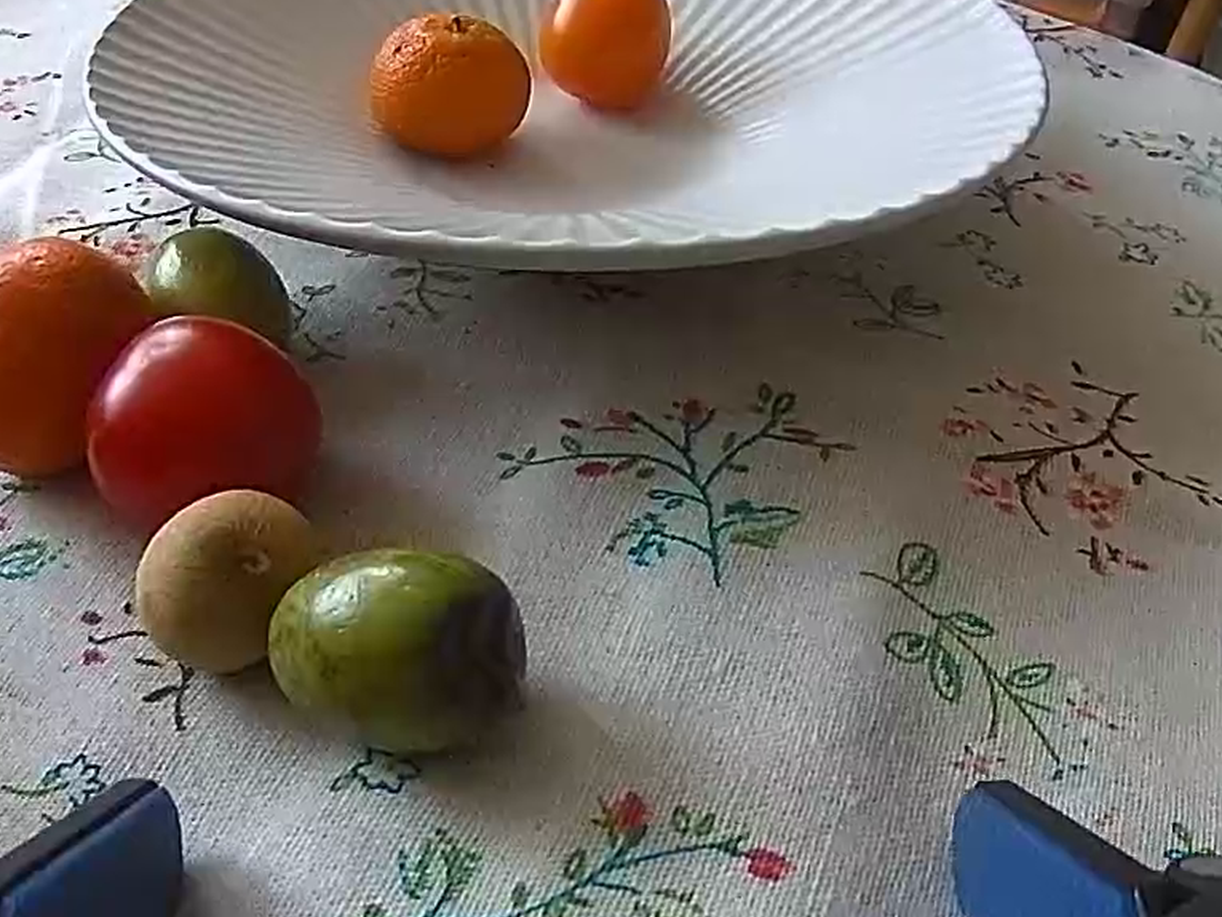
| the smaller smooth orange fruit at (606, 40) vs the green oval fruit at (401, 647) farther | smaller smooth orange fruit |
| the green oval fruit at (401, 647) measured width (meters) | 0.033 |
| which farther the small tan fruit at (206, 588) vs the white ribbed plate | white ribbed plate |
